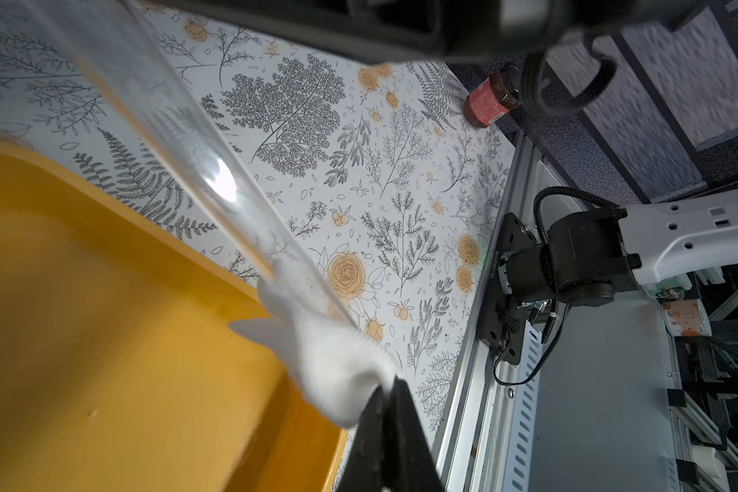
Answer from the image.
nearest to tool tip (the white cloth @ (333, 377) vs the red bottle @ (494, 98)): the white cloth
end effector advance needed to reach the yellow tray @ (110, 390): 5.1 centimeters
the yellow tray @ (110, 390) left/right from fingers: left by 15.7 centimeters
